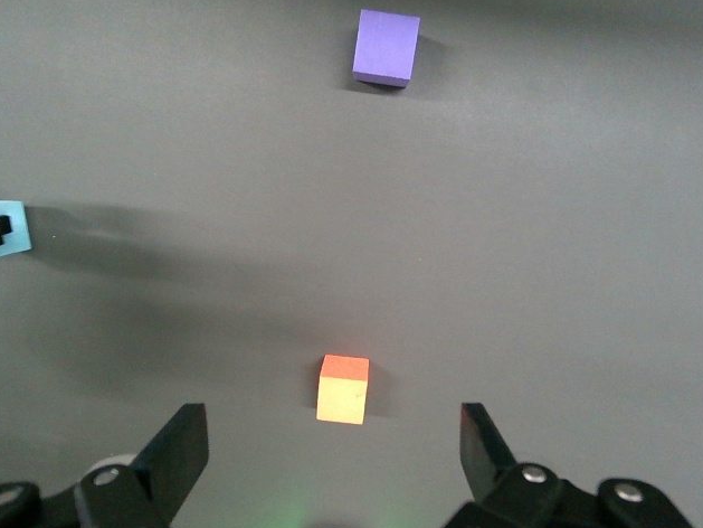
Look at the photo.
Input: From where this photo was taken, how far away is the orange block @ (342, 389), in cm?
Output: About 54.5 cm
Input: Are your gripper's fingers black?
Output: Yes, your gripper's fingers are black.
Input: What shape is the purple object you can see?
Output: The purple object is shaped like a cube.
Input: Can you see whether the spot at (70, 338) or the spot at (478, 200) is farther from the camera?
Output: The spot at (70, 338)
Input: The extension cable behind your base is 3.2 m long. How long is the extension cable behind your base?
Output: The extension cable behind your base is 3.2 m long.
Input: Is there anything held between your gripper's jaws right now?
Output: No, your jaws aren't holding anything.
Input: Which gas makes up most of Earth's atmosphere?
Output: Nitrogen
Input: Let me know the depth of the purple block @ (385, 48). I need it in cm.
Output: About 44.5 cm
